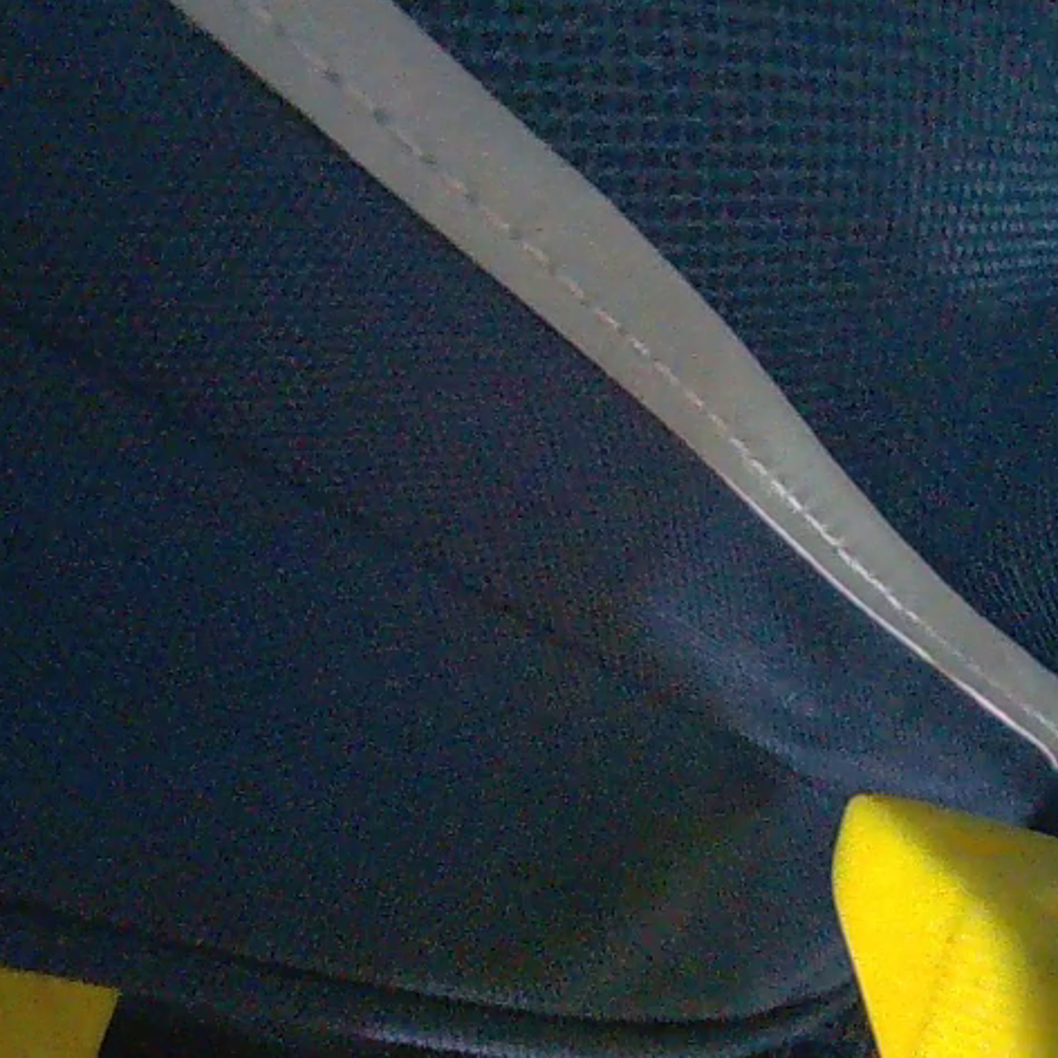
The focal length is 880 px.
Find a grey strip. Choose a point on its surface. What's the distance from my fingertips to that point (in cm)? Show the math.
Where the fingertips would meet: at (484, 839), depth ≈ 9.3 cm
Grey strip: at (335, 48), depth ≈ 6.3 cm
Forward = object depth - fingertip depth = 6.3 - 9.3 = -3.0 cm
Right of the fingertips ≈ -1.1 cm
Down from the fingertips ≈ -6.9 cm
Total distance = √(forward² + right² + down²) = √((-3.0)² + (-1.1)² + (-6.9)²) = 7.6 cm
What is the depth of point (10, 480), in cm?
6.4
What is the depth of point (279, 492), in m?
0.073
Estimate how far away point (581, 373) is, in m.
0.079
